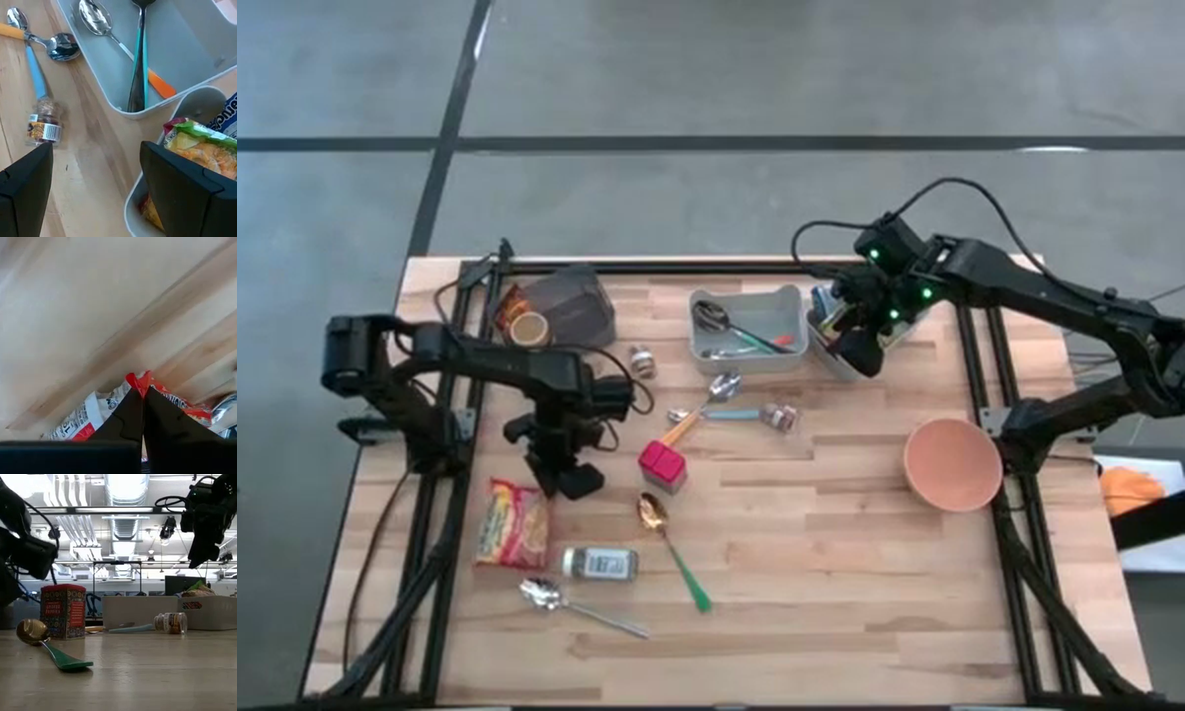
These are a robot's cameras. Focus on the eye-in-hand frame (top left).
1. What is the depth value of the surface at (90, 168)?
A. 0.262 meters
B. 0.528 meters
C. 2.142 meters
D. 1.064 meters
A.
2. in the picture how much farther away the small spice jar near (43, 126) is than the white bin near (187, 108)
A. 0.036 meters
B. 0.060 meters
A.
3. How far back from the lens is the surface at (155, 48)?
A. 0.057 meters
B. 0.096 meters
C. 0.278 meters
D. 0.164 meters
C.
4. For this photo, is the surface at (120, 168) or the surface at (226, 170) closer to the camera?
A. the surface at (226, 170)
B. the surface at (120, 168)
A.
